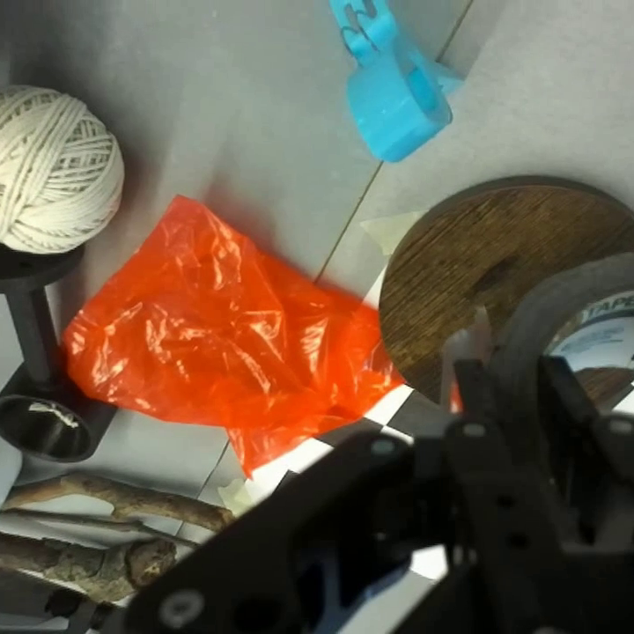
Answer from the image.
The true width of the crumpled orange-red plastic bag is 18 cm.
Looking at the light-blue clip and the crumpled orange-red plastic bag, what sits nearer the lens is the light-blue clip.
